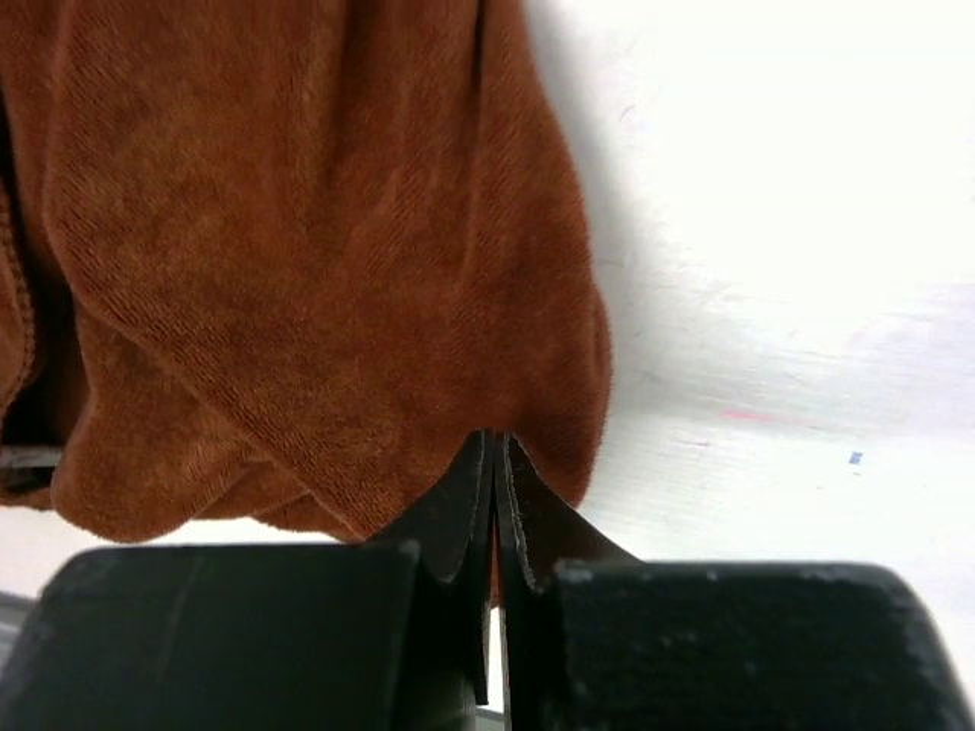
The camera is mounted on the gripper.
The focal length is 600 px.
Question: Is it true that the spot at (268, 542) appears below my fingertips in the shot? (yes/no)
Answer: yes

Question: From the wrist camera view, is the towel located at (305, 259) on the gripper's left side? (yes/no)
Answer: yes

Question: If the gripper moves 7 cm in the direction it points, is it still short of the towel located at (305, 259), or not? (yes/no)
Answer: no

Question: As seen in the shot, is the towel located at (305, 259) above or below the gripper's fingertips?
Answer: above

